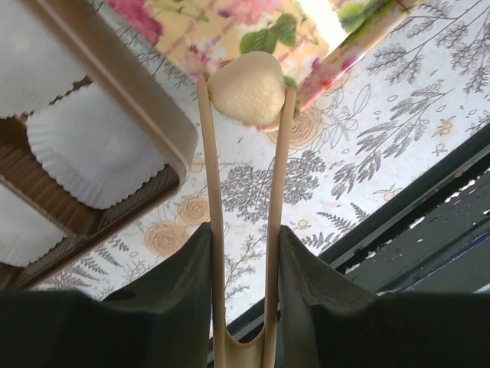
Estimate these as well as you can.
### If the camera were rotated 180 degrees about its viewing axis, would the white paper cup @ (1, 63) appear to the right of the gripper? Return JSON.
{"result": "yes"}

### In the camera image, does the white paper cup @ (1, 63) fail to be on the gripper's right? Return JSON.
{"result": "yes"}

